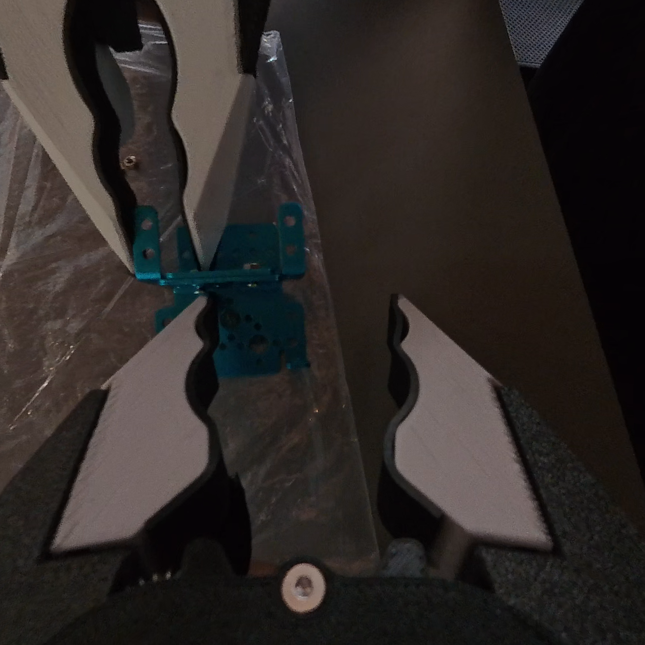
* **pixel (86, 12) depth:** 11.2 cm
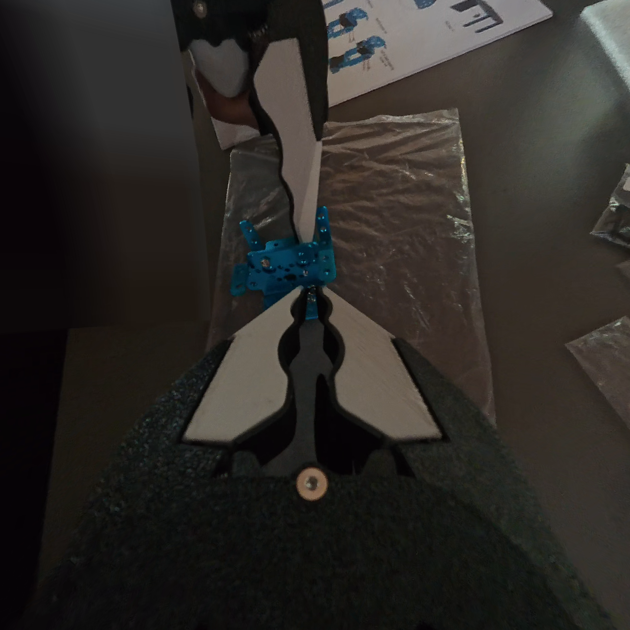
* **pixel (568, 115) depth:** 18.9 cm
